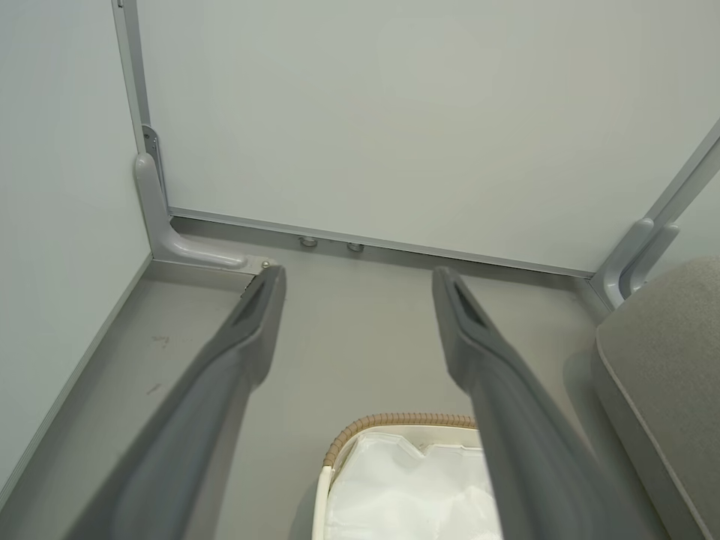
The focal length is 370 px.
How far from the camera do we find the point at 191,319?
0.62 meters

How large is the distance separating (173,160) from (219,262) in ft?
0.66

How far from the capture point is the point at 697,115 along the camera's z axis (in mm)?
605

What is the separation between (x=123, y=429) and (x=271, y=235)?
0.47 metres

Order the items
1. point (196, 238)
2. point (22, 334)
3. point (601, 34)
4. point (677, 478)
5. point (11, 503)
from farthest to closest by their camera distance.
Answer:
point (196, 238), point (601, 34), point (677, 478), point (11, 503), point (22, 334)

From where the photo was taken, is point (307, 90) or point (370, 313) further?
point (370, 313)

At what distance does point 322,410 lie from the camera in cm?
55.0

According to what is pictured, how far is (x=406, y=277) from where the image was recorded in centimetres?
81.2

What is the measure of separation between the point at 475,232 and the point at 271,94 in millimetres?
469

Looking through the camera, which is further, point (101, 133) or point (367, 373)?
point (367, 373)

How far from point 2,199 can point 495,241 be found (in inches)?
30.16

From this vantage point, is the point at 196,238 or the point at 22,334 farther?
the point at 196,238

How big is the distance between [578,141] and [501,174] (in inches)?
5.40

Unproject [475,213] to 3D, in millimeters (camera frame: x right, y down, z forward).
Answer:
(231, -114, 724)

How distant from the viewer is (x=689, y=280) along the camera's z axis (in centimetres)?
49.3

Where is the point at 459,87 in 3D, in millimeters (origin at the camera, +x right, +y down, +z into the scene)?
(157, -288, 563)

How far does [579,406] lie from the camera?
64.8 cm

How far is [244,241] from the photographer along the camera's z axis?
2.583ft

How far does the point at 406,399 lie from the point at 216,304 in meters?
0.37

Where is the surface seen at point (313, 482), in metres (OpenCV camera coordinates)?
(-0.060, 0.277, 0.476)

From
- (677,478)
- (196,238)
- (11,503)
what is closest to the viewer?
(11,503)

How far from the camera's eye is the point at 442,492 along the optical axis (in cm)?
45.1

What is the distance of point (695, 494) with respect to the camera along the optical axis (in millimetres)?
431
